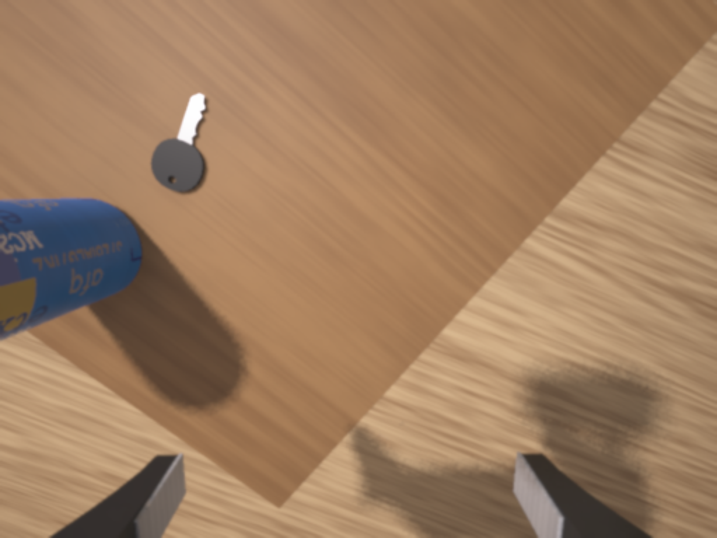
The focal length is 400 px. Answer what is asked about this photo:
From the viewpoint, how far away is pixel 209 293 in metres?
0.222

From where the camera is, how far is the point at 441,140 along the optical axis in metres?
0.206

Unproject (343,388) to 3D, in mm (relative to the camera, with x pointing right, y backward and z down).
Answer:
(-9, -233, 70)

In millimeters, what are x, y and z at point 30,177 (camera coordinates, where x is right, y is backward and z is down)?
(-174, -211, -49)

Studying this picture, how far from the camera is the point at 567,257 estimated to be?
0.714 feet

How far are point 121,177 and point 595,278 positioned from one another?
0.859ft

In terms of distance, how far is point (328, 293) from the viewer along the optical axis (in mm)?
222

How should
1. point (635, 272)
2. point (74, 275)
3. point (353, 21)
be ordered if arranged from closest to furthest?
1. point (74, 275)
2. point (353, 21)
3. point (635, 272)

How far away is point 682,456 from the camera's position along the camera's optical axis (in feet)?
0.788

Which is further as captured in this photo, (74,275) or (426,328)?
(426,328)

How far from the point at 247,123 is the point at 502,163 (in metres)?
0.133

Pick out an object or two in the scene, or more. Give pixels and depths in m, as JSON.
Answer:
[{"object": "key", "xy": [181, 153], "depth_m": 0.205}]

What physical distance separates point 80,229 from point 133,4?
114 mm

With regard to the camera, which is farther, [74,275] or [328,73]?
[328,73]

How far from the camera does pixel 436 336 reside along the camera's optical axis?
0.226 m

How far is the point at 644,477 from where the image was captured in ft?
0.798

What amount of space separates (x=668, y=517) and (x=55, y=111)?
1.388 ft

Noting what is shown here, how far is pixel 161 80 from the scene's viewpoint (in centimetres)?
20.1
